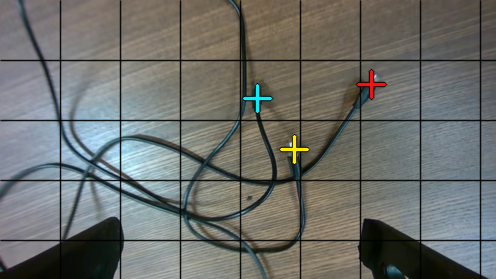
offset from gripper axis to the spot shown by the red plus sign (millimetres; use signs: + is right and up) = +97, +30
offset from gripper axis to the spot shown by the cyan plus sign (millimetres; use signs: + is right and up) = +9, +17
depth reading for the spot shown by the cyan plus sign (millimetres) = 200
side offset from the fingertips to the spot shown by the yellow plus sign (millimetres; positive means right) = +38
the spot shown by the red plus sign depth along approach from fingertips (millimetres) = 122
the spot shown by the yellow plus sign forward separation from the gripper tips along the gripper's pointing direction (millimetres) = 110
